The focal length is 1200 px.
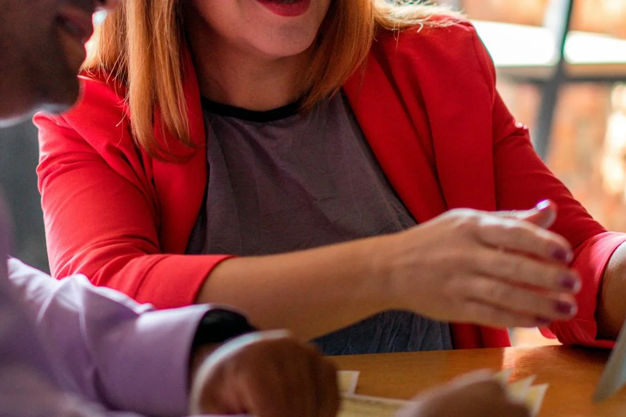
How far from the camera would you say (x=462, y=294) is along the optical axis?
1076 mm

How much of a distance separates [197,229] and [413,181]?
0.95ft

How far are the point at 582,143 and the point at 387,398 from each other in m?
2.64

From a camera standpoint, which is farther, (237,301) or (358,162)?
(358,162)

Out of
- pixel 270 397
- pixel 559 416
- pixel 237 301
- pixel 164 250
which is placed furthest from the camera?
pixel 164 250

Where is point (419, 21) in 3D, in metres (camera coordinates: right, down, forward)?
(0.15, -0.27, 1.73)

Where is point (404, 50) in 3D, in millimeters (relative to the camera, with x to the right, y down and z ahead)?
(127, -221, 1670)

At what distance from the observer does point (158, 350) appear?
3.21 ft

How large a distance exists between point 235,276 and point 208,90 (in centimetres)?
45

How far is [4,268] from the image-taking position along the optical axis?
0.60 meters

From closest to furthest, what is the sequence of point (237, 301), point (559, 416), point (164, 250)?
point (559, 416) < point (237, 301) < point (164, 250)

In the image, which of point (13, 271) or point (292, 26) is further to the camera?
point (292, 26)

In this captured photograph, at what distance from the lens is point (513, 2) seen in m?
3.81

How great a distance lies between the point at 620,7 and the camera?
342 cm

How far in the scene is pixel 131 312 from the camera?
1.04 metres

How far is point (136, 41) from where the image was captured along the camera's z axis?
1585 mm

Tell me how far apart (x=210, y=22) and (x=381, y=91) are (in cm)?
25

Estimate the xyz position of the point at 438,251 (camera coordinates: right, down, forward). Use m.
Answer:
(0.11, 0.04, 1.11)

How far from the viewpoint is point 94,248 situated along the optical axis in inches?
54.9

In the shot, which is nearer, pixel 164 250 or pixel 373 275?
pixel 373 275

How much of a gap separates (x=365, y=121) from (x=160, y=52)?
0.95ft

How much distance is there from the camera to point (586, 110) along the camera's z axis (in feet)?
11.7

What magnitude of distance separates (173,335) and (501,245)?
0.98ft
